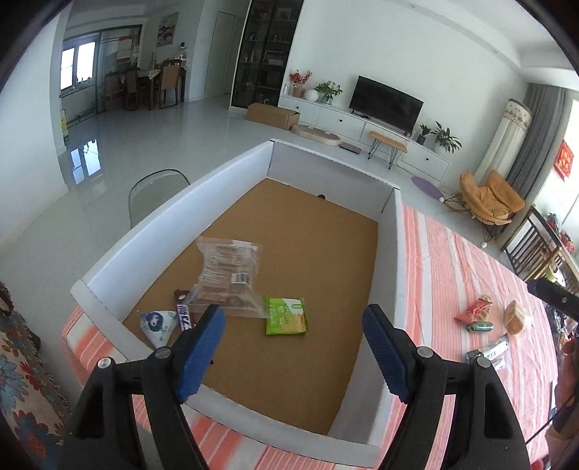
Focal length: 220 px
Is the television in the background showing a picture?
No, its screen is dark.

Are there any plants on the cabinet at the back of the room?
Yes, there are some.

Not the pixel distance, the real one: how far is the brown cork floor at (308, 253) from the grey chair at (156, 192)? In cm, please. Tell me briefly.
Close to 55.1 cm.

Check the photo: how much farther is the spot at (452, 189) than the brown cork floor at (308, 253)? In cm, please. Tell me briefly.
Something like 192.0 cm.

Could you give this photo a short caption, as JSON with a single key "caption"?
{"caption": "A large open white box with a brown base and a few small items inside, on a striped cloth in a bright living room"}

